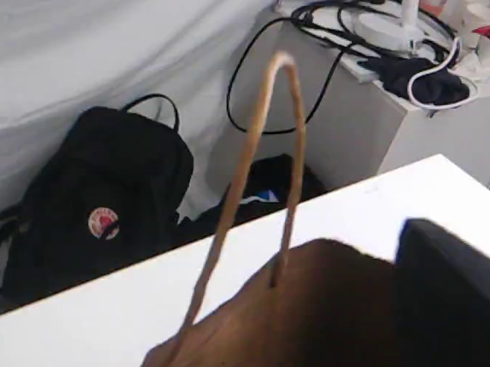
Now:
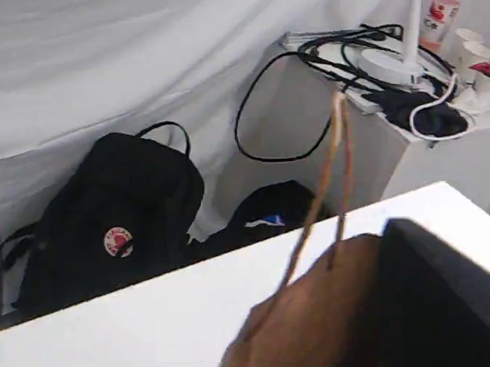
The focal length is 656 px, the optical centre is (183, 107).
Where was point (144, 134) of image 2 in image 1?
[131, 108]
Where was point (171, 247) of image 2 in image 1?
[160, 228]
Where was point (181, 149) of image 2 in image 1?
[169, 123]
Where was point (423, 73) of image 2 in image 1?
[424, 38]
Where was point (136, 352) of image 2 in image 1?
[88, 355]
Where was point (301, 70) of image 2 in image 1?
[294, 37]
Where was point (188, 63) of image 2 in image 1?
[173, 32]
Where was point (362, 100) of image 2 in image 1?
[358, 67]
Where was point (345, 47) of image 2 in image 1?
[341, 11]
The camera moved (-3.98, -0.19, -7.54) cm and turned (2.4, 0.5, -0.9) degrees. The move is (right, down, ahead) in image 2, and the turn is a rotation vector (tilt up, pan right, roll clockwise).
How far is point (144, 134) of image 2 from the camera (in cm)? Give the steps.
Match in image 1: (131, 108)
Lens distortion: small
Without the rotation = (131, 108) rotated by (-2.4, -0.5, 0.9) degrees = (125, 135)
Disparity in x = 125 - 144 = -19 px
Pixels from centre = 125 - 183 = -58 px
Depth = (focal length * move right - pixels from centre * move ahead) / disparity = (656 * (-3.98) - (-58) * (-7.54)) / (-19) = (-2610.88 - 437.32) / (-19) = -3048.2 / (-19) = 160.4 cm
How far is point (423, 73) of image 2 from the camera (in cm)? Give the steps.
Match in image 1: (424, 38)
Lens distortion: small
Without the rotation = (424, 38) rotated by (-2.4, -0.5, 0.9) degrees = (418, 70)
Disparity in x = 418 - 423 = -5 px, too small to triangulate
Depth by eye: about 158.6 cm
